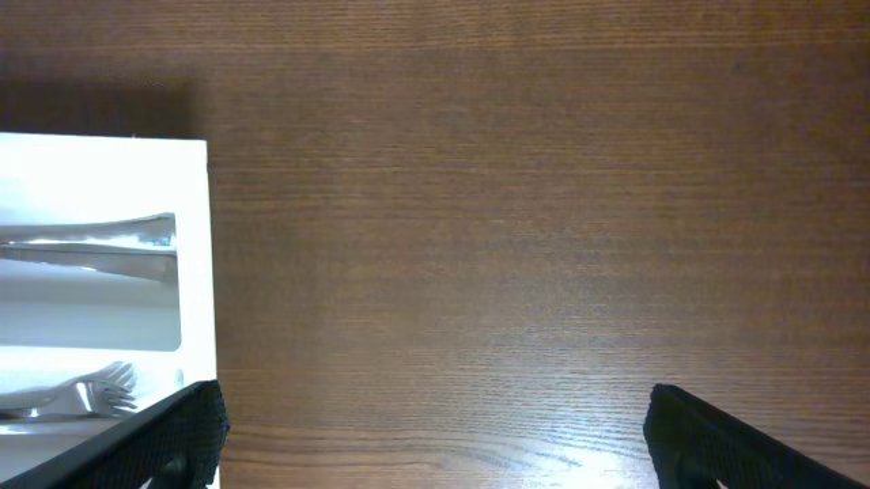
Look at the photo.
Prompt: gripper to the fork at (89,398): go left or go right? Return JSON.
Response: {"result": "left"}

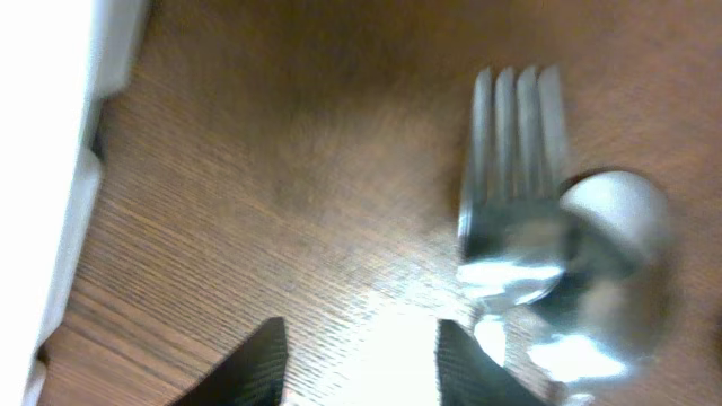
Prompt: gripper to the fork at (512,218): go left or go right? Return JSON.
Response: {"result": "right"}

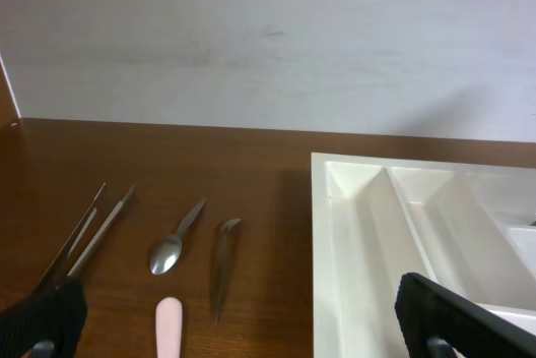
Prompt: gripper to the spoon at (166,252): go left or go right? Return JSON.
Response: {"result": "left"}

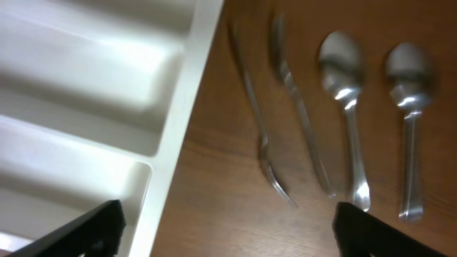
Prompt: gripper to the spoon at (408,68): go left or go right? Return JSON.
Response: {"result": "right"}

